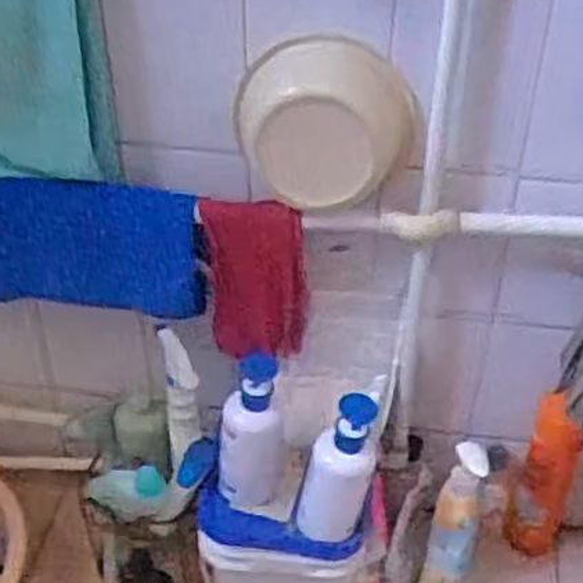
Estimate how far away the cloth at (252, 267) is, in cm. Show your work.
Edge pixels: (248, 200), (261, 351)
True span: about 18.7 cm
Apparent span = sqrt((261 - 248)^2 + (351 - 200)^2) = 152 px
Focal length: about 890 px
Distance = focal length * true span / apparent span = 890 * 18.7 / 152 = 109.5 cm
